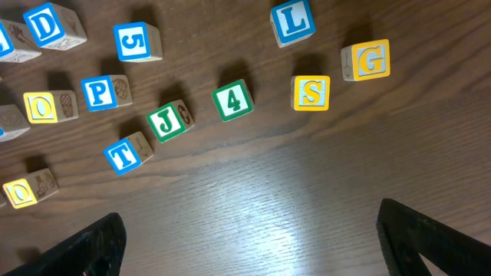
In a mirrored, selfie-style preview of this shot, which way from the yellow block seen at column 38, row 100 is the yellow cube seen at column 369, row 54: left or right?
left
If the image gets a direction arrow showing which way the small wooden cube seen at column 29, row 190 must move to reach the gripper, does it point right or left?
right
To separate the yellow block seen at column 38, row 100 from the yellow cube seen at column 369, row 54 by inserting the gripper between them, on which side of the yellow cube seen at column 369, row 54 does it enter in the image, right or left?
left
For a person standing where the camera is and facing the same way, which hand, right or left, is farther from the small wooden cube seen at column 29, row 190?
right
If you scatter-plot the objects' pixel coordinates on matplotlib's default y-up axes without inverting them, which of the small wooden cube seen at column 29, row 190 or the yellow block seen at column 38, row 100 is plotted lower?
the yellow block
